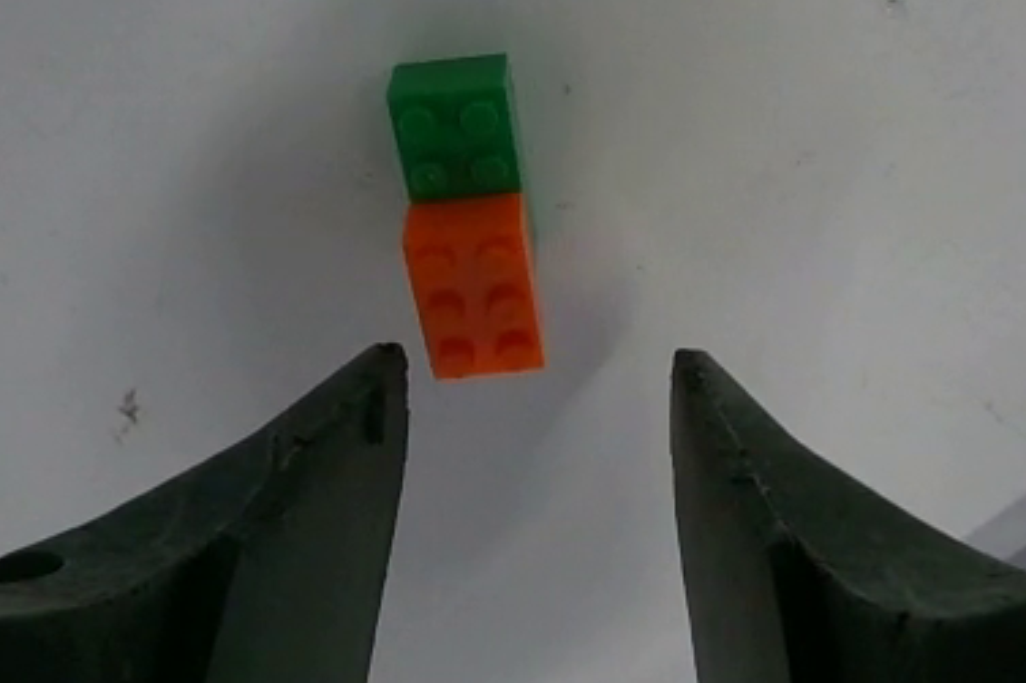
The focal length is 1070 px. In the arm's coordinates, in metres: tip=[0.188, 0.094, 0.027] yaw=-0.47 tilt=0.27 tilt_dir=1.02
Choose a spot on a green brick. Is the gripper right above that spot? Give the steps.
Green brick: at (450, 107)
Where the gripper would land: (532, 364)
Gap right in the image ≈ -0.009 m
Gap up in the image ≈ 0.035 m
Image right, in the arm's axes = (cos(yaw), sin(yaw)) = (cos(-0.47), sin(-0.47)) = (0.892, -0.453)
Image up, in the arm's axes = (-sin(yaw), cos(yaw)) = (0.453, 0.892)
Move = gap right · image right + gap up · image up = -0.009 · (0.892, -0.453) + 0.035 · (0.453, 0.892) = (0.008, 0.035) m
Target = tip + move = (0.188, 0.094) + (0.008, 0.035) = (0.196, 0.129) m
Distance to move = √(0.008² + 0.035²) = 0.036 m
Lined up (within 0.02 m)? 0.036 ≥ 0.02, so no
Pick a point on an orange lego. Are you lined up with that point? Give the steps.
Orange lego: at (469, 248)
Where the gripper would land: (532, 364)
Gap right in the image ≈ -0.007 m
Gap up in the image ≈ 0.019 m
Image right, in the arm's axes = (cos(yaw), sin(yaw)) = (cos(-0.47), sin(-0.47)) = (0.892, -0.453)
Image up, in the arm's axes = (-sin(yaw), cos(yaw)) = (0.453, 0.892)
Move = gap right · image right + gap up · image up = -0.007 · (0.892, -0.453) + 0.019 · (0.453, 0.892) = (0.002, 0.020) m
Target = tip + move = (0.188, 0.094) + (0.002, 0.020) = (0.190, 0.114) m
Distance to move = √(0.002² + 0.020²) = 0.02010 m
Lined up (within 0.02 m)? 0.02010 ≥ 0.02, so no
